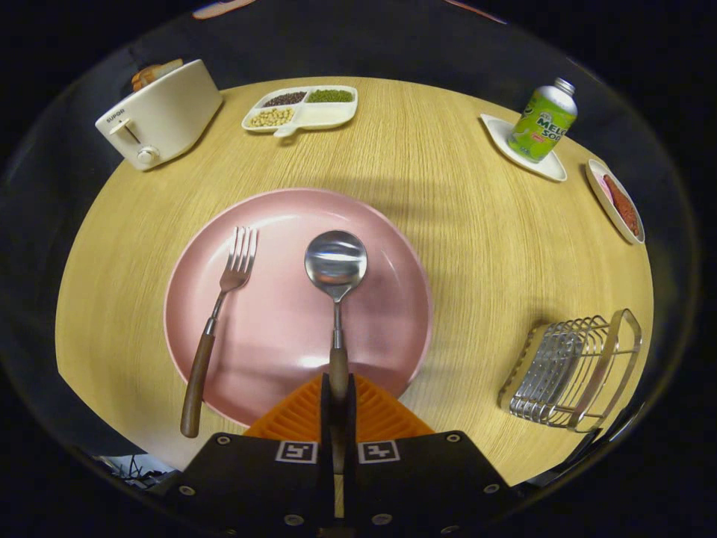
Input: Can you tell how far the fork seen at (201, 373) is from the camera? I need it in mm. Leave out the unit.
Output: 132
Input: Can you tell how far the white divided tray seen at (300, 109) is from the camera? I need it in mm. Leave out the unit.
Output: 266
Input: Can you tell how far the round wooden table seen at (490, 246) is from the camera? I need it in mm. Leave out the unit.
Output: 215
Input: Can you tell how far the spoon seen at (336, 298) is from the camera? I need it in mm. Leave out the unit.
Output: 176
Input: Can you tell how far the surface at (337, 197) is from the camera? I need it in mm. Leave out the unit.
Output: 193
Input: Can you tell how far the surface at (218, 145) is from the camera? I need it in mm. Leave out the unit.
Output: 266
